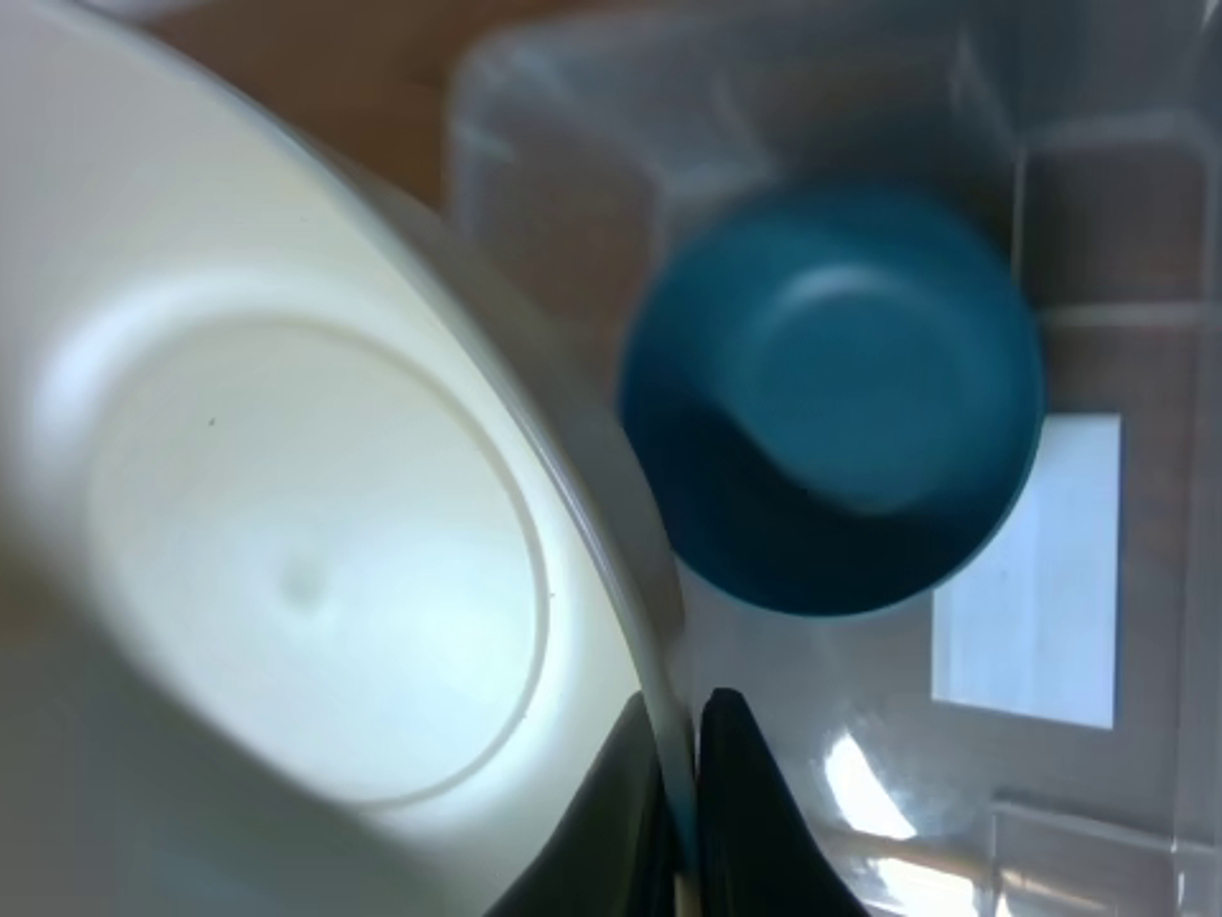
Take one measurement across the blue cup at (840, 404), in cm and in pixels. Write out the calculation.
Real size ≈ 16.1 cm
Edge pixels: (758, 205), (918, 591)
Size in the image = sqrt((918 - 758)^2 + (591 - 205)^2) = 418 px
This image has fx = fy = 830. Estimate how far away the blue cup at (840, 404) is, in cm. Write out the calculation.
Distance = focal length * real size / size in the image = 830 * 16.1 / 418 = 32.0 cm
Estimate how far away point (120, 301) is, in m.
0.14
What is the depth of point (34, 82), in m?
0.11
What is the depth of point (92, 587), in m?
0.15
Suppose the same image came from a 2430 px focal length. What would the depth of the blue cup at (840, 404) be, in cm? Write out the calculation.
Distance = focal length * real size / size in the image = 2430 * 16.1 / 418 = 93.6 cm
